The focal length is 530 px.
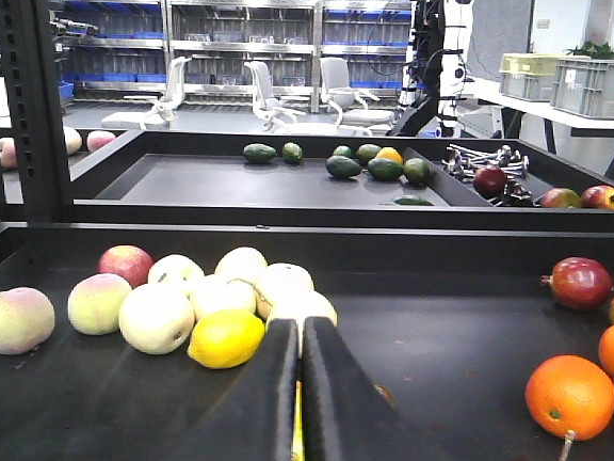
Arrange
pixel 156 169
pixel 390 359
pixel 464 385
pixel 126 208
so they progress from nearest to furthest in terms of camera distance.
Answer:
pixel 464 385 < pixel 390 359 < pixel 126 208 < pixel 156 169

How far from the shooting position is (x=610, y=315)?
2.329ft

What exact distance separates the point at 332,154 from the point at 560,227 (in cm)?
78.7

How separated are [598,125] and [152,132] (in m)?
1.735

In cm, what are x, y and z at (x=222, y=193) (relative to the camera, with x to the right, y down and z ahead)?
(-20.0, -8.7, 123.8)

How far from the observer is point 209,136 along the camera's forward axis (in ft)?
5.272

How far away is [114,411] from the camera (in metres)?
0.541

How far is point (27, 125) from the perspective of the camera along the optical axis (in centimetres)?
79.9

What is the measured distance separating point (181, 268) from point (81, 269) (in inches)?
9.33

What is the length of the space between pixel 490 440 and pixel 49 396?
450 mm

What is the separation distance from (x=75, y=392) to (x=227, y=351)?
165 mm

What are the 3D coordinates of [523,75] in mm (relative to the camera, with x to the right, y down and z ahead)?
(1094, -785, 2696)

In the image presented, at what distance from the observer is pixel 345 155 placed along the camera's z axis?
1524 mm

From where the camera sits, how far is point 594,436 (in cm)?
51.0

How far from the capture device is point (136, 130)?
1568 mm

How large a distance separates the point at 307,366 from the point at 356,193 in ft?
3.920

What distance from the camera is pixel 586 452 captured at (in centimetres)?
50.9

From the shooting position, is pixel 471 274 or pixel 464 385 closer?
pixel 464 385

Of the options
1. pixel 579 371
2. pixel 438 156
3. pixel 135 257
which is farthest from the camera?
pixel 438 156

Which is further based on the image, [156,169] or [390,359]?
[156,169]

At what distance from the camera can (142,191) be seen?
4.005 feet

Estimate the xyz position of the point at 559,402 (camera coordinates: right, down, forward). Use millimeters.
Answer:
(236, 161, 505)

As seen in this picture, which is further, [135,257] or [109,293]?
[135,257]
